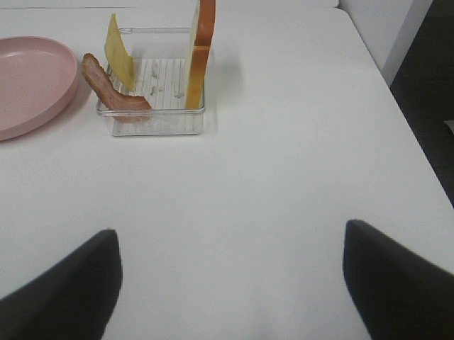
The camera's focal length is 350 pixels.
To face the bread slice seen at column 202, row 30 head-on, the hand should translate 0.021 m to the left and 0.063 m up.
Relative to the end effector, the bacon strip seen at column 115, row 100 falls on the left.
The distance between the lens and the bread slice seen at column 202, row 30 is 0.416 m.
